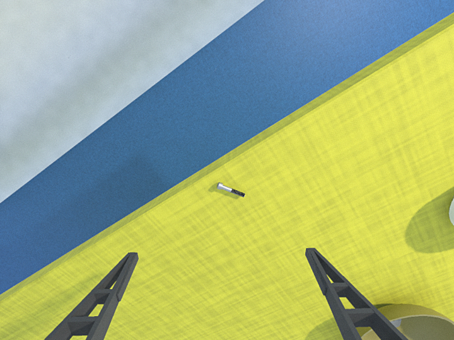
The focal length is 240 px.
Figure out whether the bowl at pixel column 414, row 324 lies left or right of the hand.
right
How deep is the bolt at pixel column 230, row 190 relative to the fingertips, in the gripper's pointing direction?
12.1 cm
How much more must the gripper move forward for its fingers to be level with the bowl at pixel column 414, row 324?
12.6 cm
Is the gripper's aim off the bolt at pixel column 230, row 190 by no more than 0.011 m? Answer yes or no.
no
